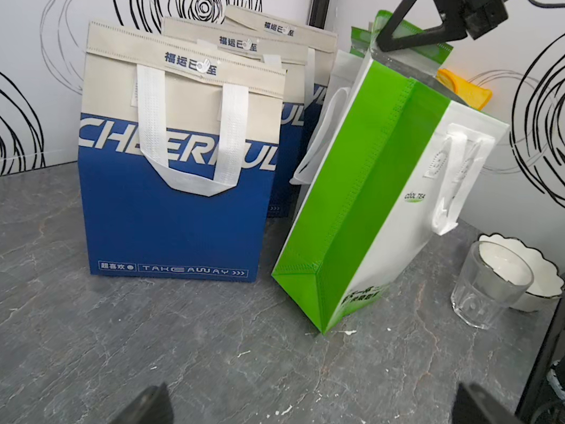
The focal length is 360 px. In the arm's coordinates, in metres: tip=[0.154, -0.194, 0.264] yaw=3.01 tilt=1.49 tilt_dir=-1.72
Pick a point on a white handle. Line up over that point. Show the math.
White handle: at (319, 144)
Going straight down, the gripper lands: below the picture
Gap right in the picture ≈ 0.026 m
Gap up in the picture ≈ 0.327 m
Picture right, in the arm's axes = (cos(yaw), sin(yaw)) = (cos(3.01), sin(3.01)) = (-0.991, 0.131)
Picture up, in the arm's axes = (-sin(yaw), cos(yaw)) = (-0.131, -0.991)
Move = gap right × picture right + gap up × picture up = 0.026 × (-0.991, 0.131) + 0.327 × (-0.131, -0.991) = (-0.069, -0.321) m
Goal = tip + move = (0.154, -0.194) + (-0.069, -0.321) = (0.085, -0.515) m
Distance to move = √((-0.069)² + (-0.321)²) = 0.328 m
Lined up already (within 0.02 m)? 0.328 ≥ 0.02, so no
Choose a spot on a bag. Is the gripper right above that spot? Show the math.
Bag: at (176, 170)
Going straight down, the gripper lands: below the picture
Gap right in the picture ≈ -0.115 m
Gap up in the picture ≈ 0.269 m
Picture right, in the arm's axes = (cos(yaw), sin(yaw)) = (cos(3.01), sin(3.01)) = (-0.991, 0.131)
Picture up, in the arm's axes = (-sin(yaw), cos(yaw)) = (-0.131, -0.991)
Move = gap right × picture right + gap up × picture up = -0.115 × (-0.991, 0.131) + 0.269 × (-0.131, -0.991) = (0.079, -0.282) m
Goal = tip + move = (0.154, -0.194) + (0.079, -0.282) = (0.233, -0.476) m
Distance to move = √(0.079² + (-0.282)²) = 0.293 m
Lined up (within 0.02 m)? 0.293 ≥ 0.02, so no
